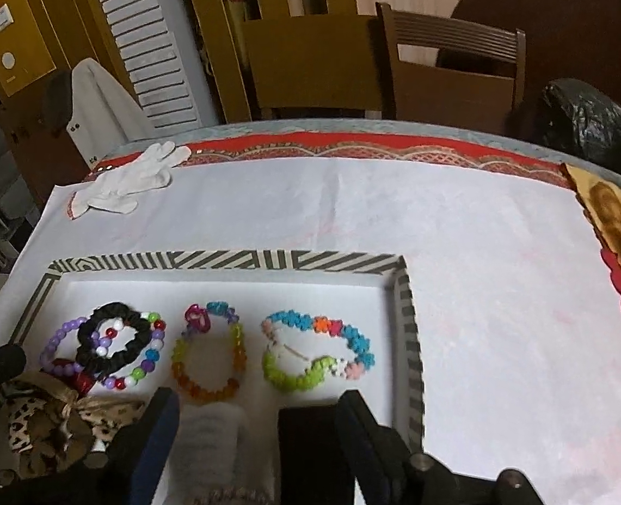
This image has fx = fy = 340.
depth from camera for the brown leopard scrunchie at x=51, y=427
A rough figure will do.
0.15 m.

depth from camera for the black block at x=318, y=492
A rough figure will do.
0.14 m.

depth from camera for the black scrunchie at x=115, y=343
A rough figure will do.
0.24 m.

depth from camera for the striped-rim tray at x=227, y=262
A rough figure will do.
0.25 m.

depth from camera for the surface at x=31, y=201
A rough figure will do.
1.76 m.

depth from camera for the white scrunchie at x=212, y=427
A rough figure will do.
0.15 m.

